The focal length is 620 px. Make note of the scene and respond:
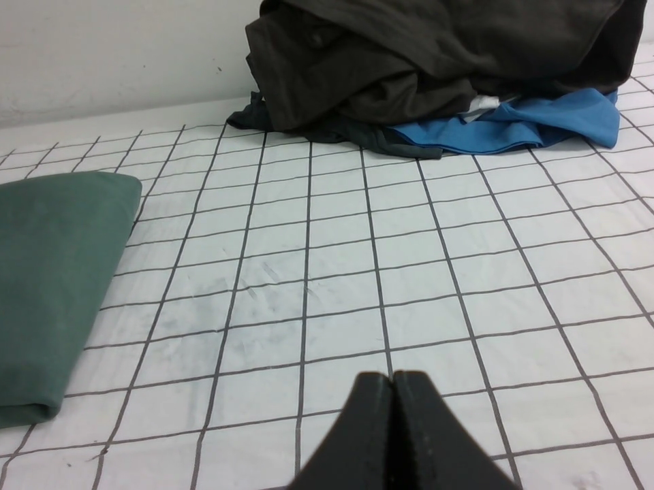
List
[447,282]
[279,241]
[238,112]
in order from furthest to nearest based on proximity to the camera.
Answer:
[238,112]
[279,241]
[447,282]

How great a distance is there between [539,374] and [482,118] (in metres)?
0.309

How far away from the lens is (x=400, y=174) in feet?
1.701

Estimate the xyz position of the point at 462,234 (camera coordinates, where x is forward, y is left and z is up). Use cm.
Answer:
(42.2, -9.4, 0.7)

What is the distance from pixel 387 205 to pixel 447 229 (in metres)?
0.061

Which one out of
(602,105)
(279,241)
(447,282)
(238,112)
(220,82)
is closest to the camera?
(447,282)

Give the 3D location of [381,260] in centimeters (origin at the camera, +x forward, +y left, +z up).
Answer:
(41.3, -3.6, -1.1)

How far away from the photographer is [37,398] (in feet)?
1.076

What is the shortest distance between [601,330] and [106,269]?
0.311m

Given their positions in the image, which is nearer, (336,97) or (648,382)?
(648,382)

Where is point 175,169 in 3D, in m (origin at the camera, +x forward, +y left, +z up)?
(0.608, 0.145, 0.073)

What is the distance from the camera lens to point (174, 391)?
0.341 m

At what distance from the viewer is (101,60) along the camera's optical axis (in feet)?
2.542

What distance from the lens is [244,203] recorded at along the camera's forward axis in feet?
1.701

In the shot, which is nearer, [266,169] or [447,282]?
[447,282]

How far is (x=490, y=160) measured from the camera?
0.513 metres

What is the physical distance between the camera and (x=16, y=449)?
12.79 inches

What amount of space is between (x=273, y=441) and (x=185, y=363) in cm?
8.6

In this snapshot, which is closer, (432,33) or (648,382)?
(648,382)

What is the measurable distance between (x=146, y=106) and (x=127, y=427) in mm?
561

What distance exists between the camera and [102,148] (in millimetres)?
690

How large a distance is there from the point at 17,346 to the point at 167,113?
0.472m

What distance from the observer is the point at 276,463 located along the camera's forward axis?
0.286 meters
